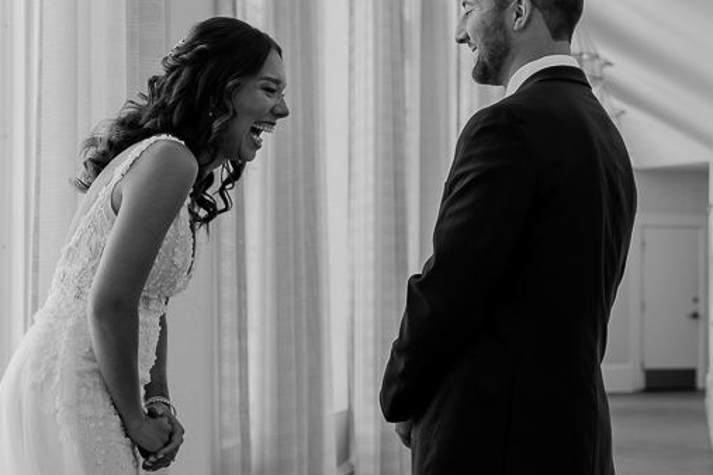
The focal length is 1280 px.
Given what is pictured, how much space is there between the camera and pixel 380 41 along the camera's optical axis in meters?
6.80

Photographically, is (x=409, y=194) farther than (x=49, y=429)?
Yes

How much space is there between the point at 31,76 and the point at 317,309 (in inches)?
73.4

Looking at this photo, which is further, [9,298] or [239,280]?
[239,280]

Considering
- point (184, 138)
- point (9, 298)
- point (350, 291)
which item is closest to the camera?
point (184, 138)

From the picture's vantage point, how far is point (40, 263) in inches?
127

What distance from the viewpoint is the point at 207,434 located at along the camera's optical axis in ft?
14.7

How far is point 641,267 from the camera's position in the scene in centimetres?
1753

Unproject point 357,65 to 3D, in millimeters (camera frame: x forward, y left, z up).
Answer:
(6795, -8, 912)

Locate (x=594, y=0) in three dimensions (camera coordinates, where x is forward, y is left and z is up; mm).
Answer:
(9074, -1680, 1674)

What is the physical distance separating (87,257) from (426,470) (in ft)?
2.70

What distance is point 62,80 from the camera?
3.33 m

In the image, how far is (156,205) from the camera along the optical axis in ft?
8.08

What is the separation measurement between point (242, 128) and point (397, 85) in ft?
14.4

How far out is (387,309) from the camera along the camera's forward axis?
22.6 ft

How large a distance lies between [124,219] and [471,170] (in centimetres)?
70

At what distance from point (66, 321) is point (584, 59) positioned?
327 inches

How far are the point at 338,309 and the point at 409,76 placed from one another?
1.56 meters

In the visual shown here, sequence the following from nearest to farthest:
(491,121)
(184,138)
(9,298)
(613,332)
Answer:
(491,121) → (184,138) → (9,298) → (613,332)

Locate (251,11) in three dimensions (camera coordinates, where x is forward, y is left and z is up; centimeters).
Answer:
(488, 40, 86)

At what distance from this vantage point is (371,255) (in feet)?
22.2

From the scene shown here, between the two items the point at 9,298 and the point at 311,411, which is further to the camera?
the point at 311,411

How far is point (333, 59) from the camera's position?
7148 mm
